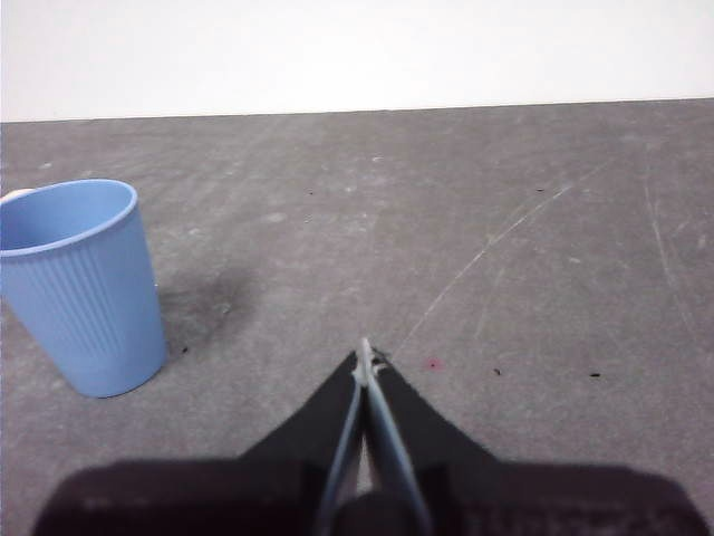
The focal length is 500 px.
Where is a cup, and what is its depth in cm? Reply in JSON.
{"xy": [78, 276], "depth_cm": 24.5}
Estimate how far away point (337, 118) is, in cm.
70.7
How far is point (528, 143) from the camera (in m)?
0.576
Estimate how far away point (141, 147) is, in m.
0.658
